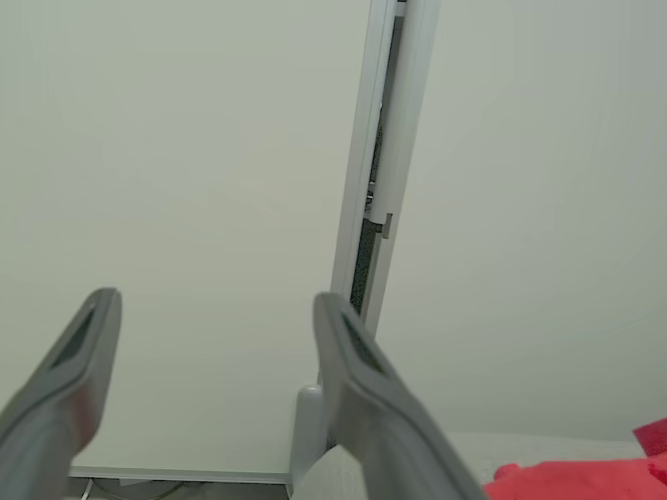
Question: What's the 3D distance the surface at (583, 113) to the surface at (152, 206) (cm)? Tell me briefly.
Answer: Approximately 54.8 cm.

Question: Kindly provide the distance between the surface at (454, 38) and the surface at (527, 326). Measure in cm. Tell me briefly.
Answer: About 40.7 cm apart.

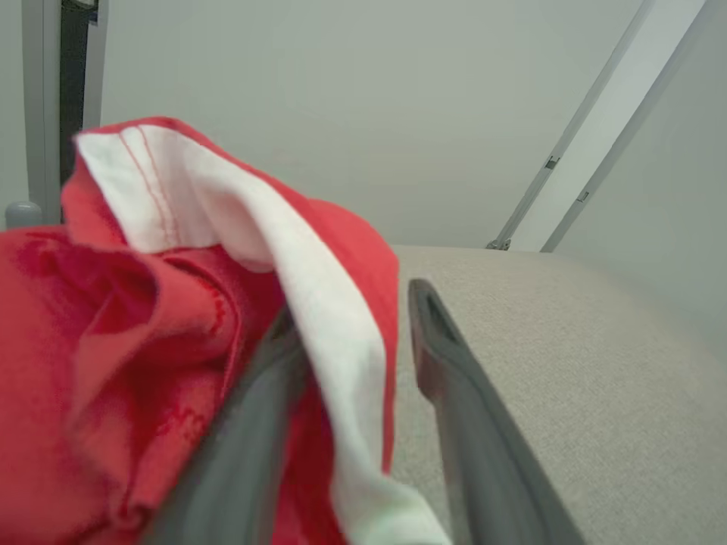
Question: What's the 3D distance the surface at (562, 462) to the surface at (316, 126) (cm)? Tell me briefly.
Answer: Approximately 55.8 cm.

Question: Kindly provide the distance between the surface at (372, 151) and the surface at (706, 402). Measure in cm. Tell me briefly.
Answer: About 60.9 cm apart.

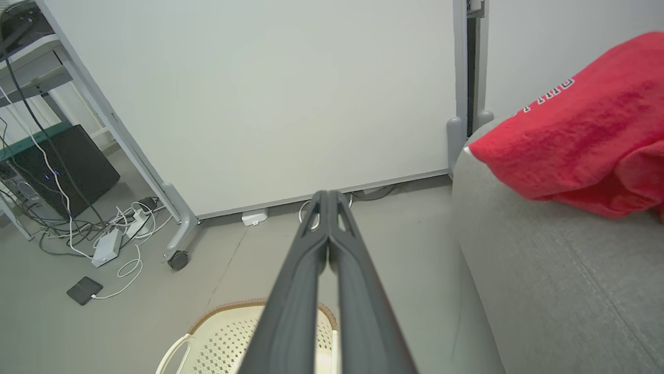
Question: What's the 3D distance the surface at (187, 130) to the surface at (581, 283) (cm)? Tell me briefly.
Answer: Approximately 89.2 cm.

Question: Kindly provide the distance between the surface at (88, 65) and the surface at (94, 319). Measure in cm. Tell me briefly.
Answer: About 78.1 cm apart.

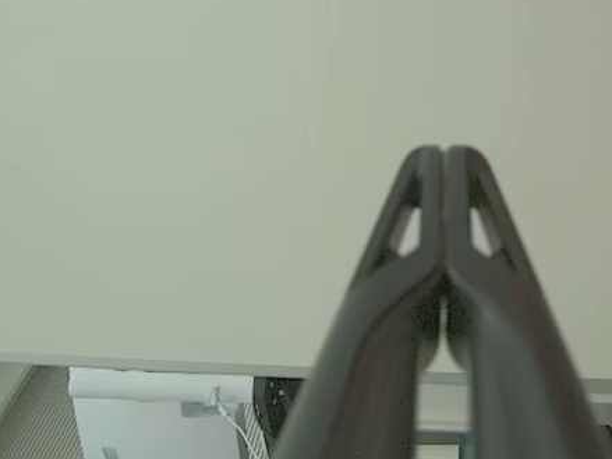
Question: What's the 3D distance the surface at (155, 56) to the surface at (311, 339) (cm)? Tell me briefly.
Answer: Approximately 45.6 cm.

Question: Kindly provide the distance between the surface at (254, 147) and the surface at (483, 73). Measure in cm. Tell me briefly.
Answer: About 28.8 cm apart.

